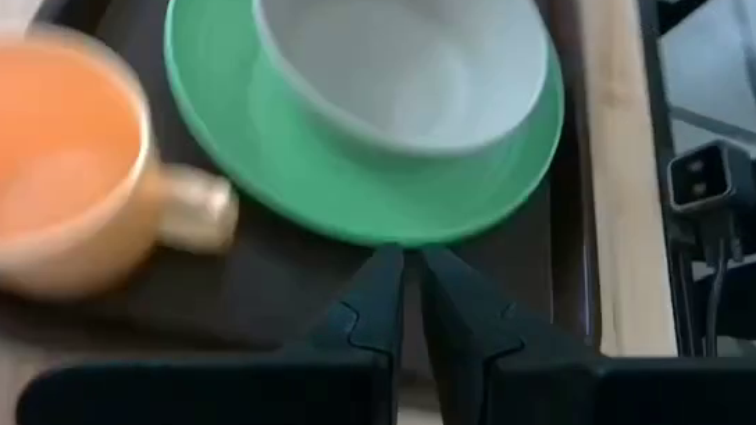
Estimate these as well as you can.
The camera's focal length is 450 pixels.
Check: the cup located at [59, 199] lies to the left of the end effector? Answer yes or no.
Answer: yes
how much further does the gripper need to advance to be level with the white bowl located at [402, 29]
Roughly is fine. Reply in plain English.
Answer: 245 mm along the approach axis.
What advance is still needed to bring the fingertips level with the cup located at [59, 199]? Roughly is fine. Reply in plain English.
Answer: Looks like 114 mm.
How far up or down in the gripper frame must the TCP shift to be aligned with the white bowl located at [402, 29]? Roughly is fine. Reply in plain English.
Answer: The white bowl located at [402, 29] is 52 mm up.
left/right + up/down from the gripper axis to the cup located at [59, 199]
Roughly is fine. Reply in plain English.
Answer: To center the cup located at [59, 199] on the tool axis, the gripper moves 172 mm left and 27 mm down.
